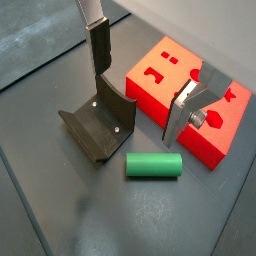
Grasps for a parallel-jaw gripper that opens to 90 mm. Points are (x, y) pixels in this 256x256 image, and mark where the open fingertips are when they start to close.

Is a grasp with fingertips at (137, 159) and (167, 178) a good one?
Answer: No

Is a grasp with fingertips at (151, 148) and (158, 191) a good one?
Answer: Yes

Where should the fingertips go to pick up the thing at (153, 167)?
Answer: [[148, 150], [157, 189]]

